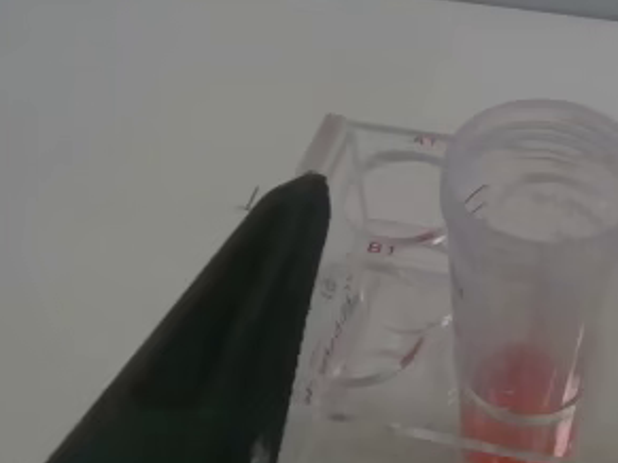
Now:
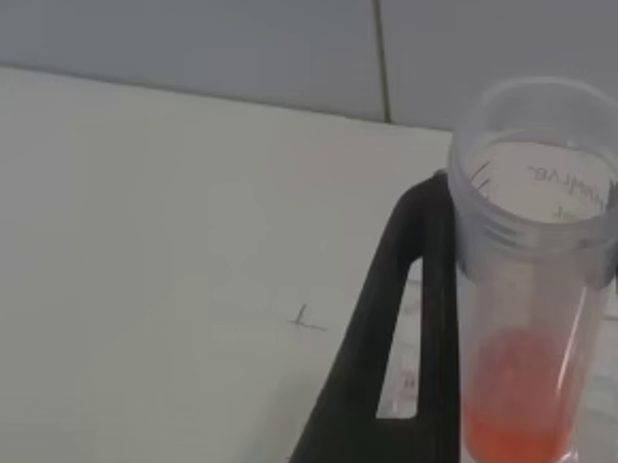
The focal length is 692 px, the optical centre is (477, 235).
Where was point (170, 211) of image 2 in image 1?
[94, 87]
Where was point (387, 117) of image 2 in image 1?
out of view
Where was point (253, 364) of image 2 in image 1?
[188, 255]
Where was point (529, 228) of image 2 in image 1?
moved
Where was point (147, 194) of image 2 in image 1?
[67, 69]
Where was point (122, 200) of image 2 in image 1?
[35, 76]
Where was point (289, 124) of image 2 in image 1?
out of view
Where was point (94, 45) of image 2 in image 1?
out of view
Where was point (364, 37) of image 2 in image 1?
out of view
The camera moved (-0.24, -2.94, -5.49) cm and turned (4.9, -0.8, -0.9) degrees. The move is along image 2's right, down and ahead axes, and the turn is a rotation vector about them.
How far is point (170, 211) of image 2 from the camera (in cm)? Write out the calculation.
In image 1: (94, 87)
Lens distortion: small
Without the rotation = (94, 87) rotated by (-4.9, 0.8, 0.9) degrees = (114, 143)
Disparity in y = 143 - 211 = -68 px
Pixels from centre = 143 - 235 = -92 px
Depth = (focal length × move down - pixels from centre × move ahead) / disparity = (692 × (-2.94) - (-92) × (-5.49)) / (-68) = (-2034.48 - 505.08) / (-68) = -2539.56 / (-68) = 37.3 cm
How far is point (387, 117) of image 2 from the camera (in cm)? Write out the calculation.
In image 1: out of view, so can't triangulate
Depth ≈ 42.6 cm
